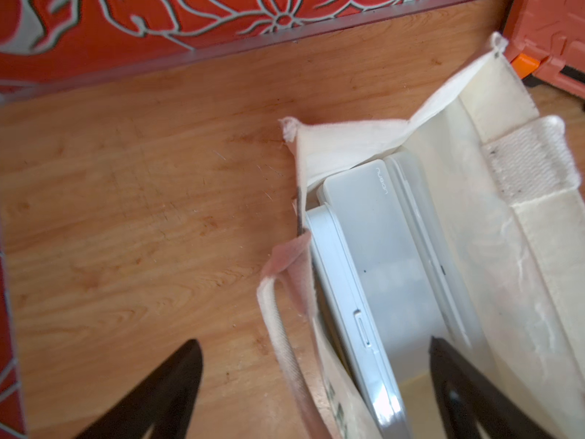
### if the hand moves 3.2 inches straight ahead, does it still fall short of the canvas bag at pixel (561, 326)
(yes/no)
No.

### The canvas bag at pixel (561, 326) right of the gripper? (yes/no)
Yes.

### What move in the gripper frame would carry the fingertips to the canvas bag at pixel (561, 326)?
6.1 inches right / 1.6 inches down / 1.7 inches forward.

